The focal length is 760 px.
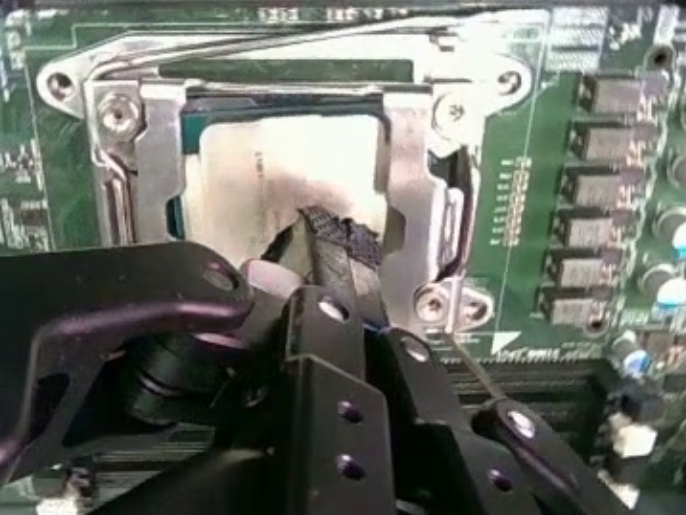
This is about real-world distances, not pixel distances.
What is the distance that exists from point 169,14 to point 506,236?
91mm

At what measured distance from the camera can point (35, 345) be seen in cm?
7.7

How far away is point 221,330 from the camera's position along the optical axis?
0.107m

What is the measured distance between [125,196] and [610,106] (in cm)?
10.4

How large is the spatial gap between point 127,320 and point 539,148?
11.2cm

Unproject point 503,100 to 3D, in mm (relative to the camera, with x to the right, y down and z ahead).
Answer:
(34, -33, 167)

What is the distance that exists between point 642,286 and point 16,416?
163mm

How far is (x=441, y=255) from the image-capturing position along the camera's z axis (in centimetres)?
16.7

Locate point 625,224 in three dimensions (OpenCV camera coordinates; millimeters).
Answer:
(66, -7, 185)

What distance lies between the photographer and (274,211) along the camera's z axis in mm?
166

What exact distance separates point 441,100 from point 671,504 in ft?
0.467

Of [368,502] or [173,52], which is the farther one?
[173,52]

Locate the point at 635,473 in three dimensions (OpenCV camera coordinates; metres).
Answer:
(0.075, 0.056, 0.200)

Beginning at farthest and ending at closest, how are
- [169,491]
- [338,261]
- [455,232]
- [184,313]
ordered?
[455,232] → [338,261] → [184,313] → [169,491]

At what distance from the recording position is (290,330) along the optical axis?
0.362 feet

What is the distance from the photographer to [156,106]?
153 millimetres

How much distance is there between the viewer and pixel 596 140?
0.168 meters

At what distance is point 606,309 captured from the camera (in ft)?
0.643

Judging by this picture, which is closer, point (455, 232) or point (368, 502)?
point (368, 502)

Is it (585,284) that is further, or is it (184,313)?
(585,284)

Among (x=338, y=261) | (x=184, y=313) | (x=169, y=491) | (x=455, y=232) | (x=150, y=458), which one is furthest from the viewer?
(x=150, y=458)

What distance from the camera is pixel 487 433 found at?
0.118 meters

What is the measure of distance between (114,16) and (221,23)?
0.070 feet
